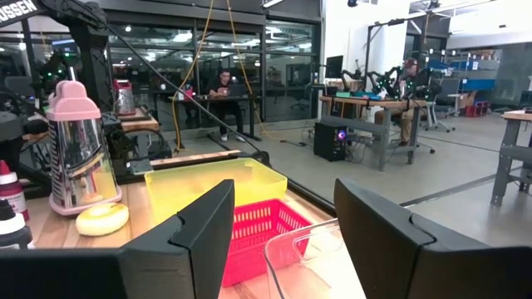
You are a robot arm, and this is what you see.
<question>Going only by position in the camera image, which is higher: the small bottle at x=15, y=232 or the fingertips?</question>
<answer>The fingertips</answer>
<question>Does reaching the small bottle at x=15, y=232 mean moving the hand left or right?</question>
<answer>Left</answer>
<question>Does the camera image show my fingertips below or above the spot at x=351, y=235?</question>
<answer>Above</answer>
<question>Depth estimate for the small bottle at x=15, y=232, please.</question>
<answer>Around 324 millimetres</answer>
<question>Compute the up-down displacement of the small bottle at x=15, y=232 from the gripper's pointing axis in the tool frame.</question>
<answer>Down: 157 millimetres</answer>
